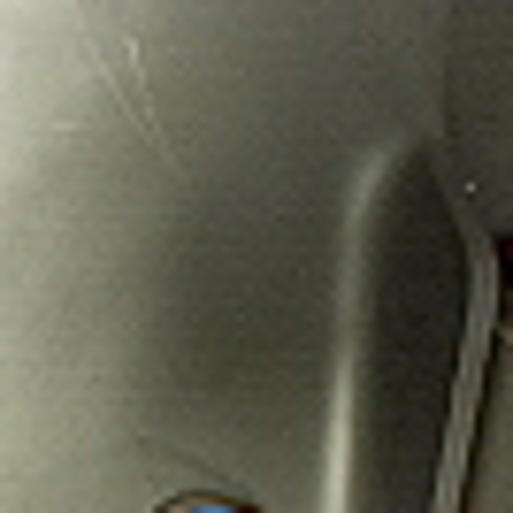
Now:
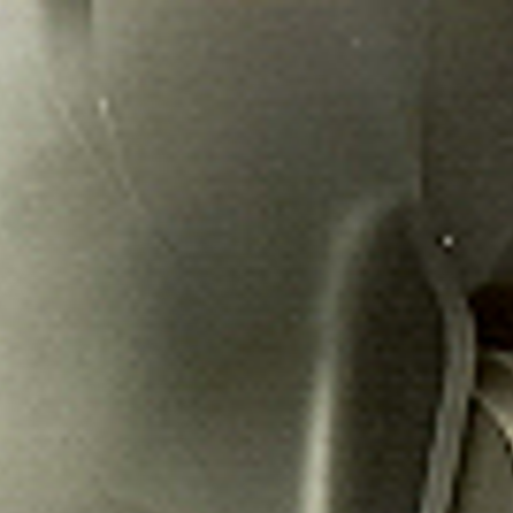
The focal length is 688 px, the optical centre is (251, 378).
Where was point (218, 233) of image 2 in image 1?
[244, 174]
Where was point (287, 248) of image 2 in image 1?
[311, 189]
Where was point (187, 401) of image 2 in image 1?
[214, 341]
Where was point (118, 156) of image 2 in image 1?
[147, 97]
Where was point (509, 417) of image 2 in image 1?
out of view
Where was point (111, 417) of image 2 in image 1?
[140, 355]
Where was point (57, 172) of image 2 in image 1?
[88, 112]
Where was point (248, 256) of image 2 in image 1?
[273, 197]
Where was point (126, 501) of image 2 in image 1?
[155, 439]
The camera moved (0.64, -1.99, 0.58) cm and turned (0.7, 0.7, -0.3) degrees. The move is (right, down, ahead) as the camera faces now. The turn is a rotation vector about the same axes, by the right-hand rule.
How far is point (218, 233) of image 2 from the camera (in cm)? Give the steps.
In image 1: (244, 174)
Lens distortion: small
Corrected for the turn = (244, 174) rotated by (-0.7, -0.7, 0.3) degrees = (237, 183)
Shift in y = 183 − 233 = -50 px
Pixels from centre = 183 − 378 = -195 px
Depth = (focal length × move down − pixels from centre × move ahead) ÷ shift = (688 × (-1.99) − (-195) × 0.58) ÷ (-50) = (-1369.12 − (-113.1)) ÷ (-50) = -1256.02 ÷ (-50) = 25.1 cm
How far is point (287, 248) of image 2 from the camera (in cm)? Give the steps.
In image 1: (311, 189)
Lens distortion: small
Corrected for the turn = (311, 189) rotated by (-0.7, -0.7, 0.3) degrees = (303, 198)
Shift in y = 198 − 248 = -50 px
Pixels from centre = 198 − 378 = -180 px
Depth = (focal length × move down − pixels from centre × move ahead) ÷ shift = (688 × (-1.99) − (-180) × 0.58) ÷ (-50) = (-1369.12 − (-104.4)) ÷ (-50) = -1264.72 ÷ (-50) = 25.3 cm
